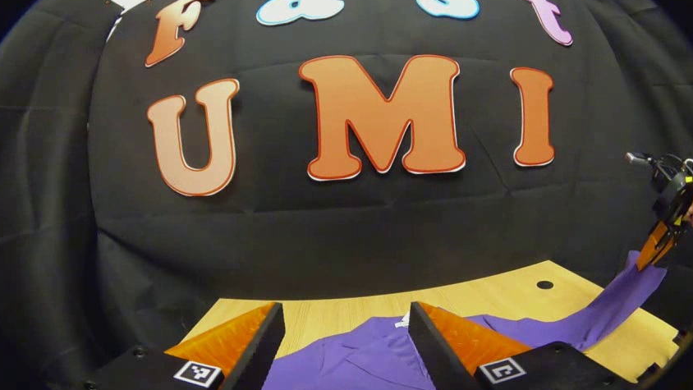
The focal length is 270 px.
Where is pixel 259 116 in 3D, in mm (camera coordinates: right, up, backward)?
(-211, 218, -588)

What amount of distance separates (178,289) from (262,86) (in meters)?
0.773

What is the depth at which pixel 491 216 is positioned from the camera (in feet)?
2.144

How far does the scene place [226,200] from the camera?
2.098 feet

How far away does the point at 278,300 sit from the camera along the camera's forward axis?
745 millimetres

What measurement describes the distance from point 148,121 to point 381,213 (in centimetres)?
74.6

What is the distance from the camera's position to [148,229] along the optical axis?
66.0 centimetres

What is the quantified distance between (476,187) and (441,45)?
1.411 ft

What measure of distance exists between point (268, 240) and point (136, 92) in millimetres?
694

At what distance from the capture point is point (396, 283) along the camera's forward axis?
72.3cm

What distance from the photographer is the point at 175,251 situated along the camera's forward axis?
67.9cm

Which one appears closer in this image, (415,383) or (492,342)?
(492,342)

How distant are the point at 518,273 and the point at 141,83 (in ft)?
4.651

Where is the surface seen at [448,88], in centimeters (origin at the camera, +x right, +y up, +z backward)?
(24.9, 29.6, -55.9)

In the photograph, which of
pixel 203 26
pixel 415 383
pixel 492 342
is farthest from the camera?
pixel 203 26

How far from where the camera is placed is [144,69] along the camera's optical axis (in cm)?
55.9

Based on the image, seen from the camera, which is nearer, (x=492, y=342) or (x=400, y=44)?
(x=492, y=342)

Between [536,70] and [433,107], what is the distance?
0.401 metres

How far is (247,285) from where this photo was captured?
72.6 cm

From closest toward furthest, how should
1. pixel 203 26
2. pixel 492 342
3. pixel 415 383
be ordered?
pixel 492 342 < pixel 415 383 < pixel 203 26

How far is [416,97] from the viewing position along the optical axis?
56.4 centimetres

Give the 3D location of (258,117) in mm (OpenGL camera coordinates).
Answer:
(-213, 213, -588)
